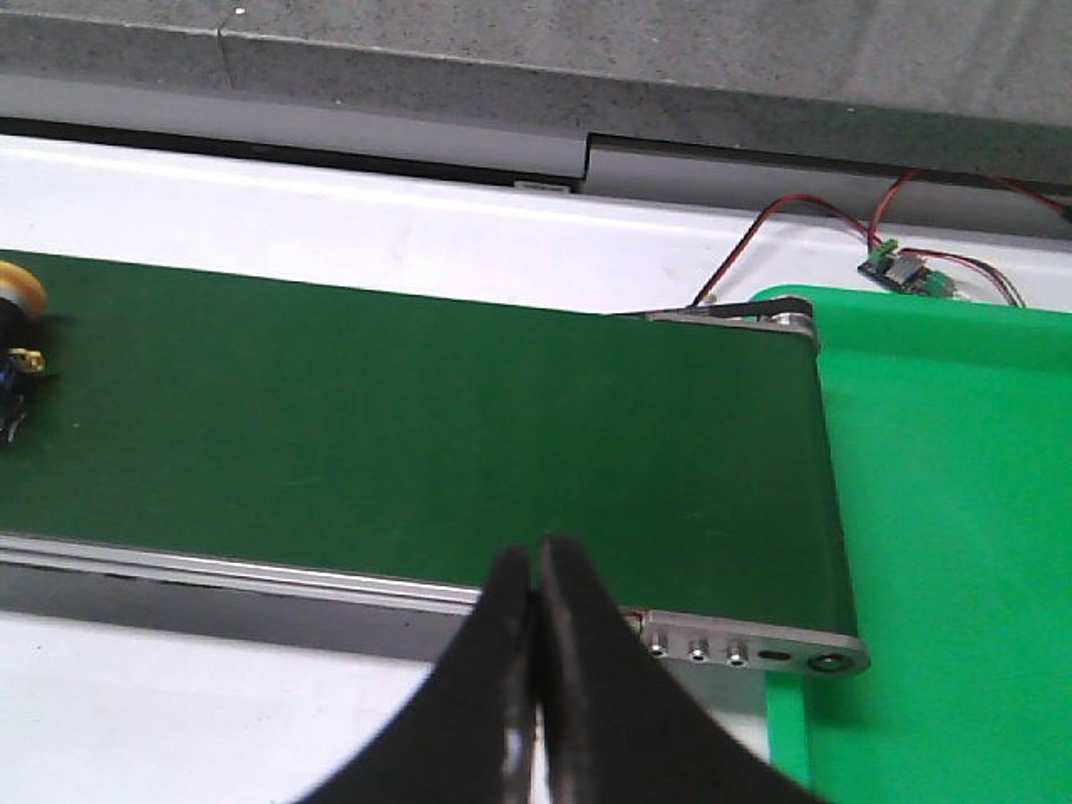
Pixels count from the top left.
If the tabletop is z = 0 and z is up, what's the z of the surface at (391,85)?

0.074 m

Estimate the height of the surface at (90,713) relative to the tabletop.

0.000 m

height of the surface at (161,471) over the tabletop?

0.064 m

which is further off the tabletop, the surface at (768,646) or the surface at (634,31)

the surface at (634,31)

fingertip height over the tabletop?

0.228 m

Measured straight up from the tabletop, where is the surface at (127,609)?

0.016 m

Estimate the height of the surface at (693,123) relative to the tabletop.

0.071 m

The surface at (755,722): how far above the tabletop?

0.000 m

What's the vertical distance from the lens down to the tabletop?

0.338 m

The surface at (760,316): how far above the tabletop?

0.063 m

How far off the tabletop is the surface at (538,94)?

0.079 m

